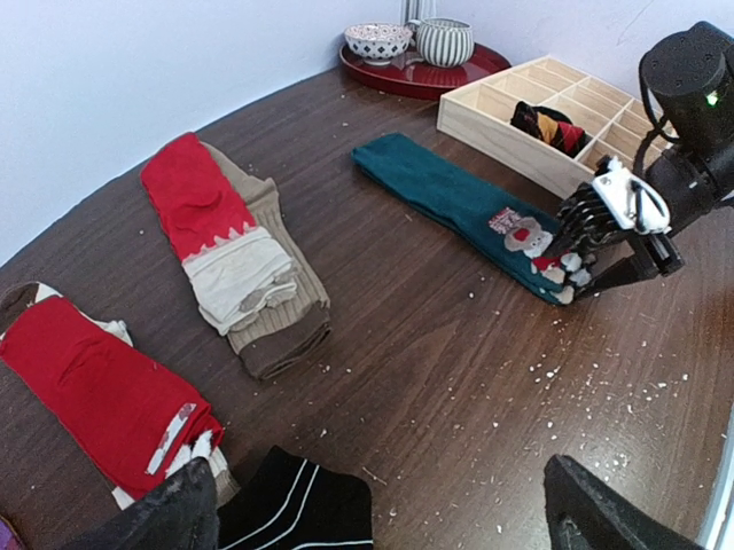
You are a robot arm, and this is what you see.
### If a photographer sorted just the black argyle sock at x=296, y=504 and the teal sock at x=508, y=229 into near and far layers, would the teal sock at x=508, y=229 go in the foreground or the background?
the background

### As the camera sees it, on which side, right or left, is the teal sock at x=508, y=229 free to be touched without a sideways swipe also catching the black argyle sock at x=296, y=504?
right

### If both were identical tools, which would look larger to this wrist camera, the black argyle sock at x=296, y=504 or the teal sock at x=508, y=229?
the black argyle sock

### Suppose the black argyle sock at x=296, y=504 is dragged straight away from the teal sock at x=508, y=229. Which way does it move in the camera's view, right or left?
left

